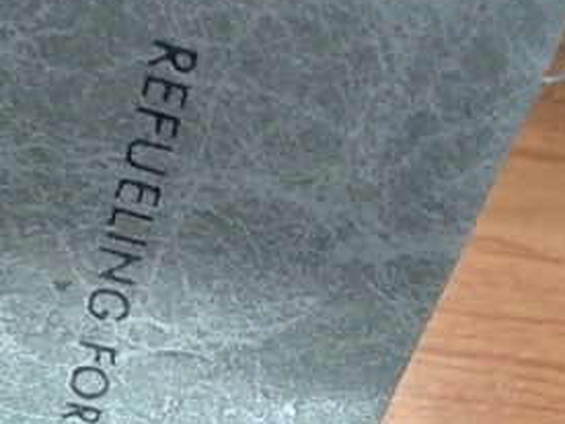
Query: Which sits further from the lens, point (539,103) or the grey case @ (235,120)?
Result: point (539,103)
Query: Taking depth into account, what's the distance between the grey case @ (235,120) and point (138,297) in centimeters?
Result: 2 cm
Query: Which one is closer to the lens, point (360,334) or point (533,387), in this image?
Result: point (360,334)
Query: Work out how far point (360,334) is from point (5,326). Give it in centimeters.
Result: 4 cm
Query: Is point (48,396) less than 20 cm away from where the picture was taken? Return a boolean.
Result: true
